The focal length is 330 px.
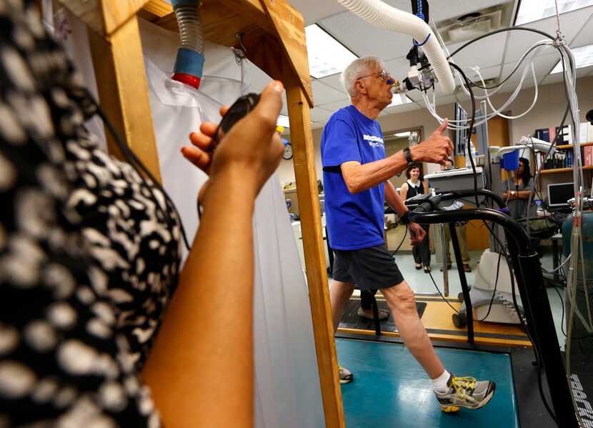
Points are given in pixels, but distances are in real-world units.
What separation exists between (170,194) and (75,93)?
0.50 m

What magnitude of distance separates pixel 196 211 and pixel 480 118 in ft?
7.77

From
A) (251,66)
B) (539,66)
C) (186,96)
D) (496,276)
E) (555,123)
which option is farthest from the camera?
(555,123)

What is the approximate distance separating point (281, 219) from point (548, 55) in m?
4.87

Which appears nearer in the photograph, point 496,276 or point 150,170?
point 150,170

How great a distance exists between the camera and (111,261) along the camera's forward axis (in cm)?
34

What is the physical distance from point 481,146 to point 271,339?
2.32 meters

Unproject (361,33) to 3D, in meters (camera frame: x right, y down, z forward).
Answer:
(0.64, -1.79, 3.24)

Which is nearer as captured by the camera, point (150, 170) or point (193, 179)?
point (150, 170)

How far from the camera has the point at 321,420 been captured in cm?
121

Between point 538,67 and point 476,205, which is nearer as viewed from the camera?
point 476,205

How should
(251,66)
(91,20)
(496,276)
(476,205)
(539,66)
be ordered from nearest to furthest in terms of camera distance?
(91,20)
(476,205)
(496,276)
(251,66)
(539,66)

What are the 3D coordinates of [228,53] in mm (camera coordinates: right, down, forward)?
(-244, -573, 1172)

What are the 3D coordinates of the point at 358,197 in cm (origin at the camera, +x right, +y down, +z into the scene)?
(32, -9, 169)

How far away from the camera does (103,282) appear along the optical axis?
337mm

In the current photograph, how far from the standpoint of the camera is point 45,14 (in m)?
0.58

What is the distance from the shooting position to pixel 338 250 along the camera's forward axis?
1766 mm

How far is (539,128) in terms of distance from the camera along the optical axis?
5.59 metres

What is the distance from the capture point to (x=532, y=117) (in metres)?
5.71

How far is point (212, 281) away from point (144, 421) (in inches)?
6.3

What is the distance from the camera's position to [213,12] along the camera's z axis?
1.01m

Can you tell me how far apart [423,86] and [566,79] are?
2.39 ft

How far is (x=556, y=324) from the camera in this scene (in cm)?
236
